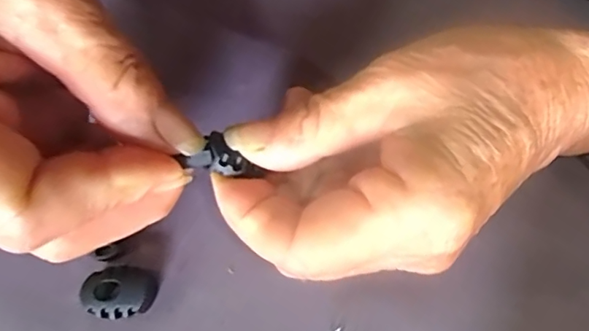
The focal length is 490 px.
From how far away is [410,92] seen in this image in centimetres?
13.7

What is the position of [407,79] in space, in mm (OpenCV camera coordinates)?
(33, -25, 137)

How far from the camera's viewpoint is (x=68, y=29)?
13.2 cm

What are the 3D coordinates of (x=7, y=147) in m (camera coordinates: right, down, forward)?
(-0.066, -0.005, 0.122)

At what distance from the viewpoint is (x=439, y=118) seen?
134 mm

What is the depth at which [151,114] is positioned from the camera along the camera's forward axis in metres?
0.14

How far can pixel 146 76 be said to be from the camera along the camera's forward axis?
0.14 meters

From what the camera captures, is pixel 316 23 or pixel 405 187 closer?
pixel 405 187

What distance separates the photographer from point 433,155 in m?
0.13

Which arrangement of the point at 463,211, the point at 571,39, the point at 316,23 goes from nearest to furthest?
the point at 463,211
the point at 571,39
the point at 316,23

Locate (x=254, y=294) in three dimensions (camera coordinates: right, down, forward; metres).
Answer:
(-0.013, 0.045, 0.179)

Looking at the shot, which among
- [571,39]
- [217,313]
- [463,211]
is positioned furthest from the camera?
[217,313]

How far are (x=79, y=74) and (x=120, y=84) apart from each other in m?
0.01

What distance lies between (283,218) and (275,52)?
9.3 cm

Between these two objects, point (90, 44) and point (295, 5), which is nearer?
point (90, 44)

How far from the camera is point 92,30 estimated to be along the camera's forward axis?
0.13 m

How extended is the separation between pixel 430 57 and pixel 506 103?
0.085 ft

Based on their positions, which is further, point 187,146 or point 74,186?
point 187,146

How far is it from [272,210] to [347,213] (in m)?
0.03

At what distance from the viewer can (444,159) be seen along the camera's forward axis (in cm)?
12.4

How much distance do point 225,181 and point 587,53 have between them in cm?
11.8

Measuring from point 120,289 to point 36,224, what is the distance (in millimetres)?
56

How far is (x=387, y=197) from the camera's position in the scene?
0.411 ft
